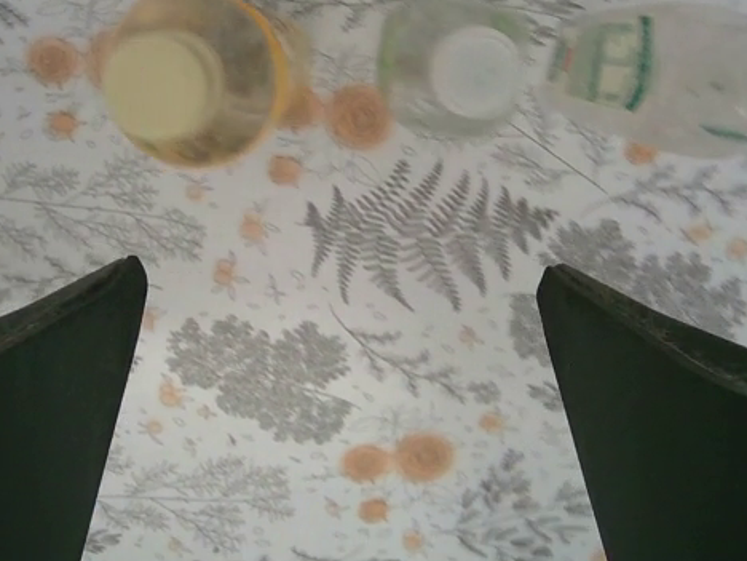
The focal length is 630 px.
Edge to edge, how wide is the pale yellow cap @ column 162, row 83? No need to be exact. approximately 3 centimetres
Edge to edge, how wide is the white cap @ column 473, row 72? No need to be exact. approximately 3 centimetres
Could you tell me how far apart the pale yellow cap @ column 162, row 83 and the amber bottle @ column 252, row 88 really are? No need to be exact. approximately 4 centimetres
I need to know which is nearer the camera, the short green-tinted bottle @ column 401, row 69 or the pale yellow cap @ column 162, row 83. the pale yellow cap
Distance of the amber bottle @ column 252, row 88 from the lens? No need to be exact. approximately 20 centimetres
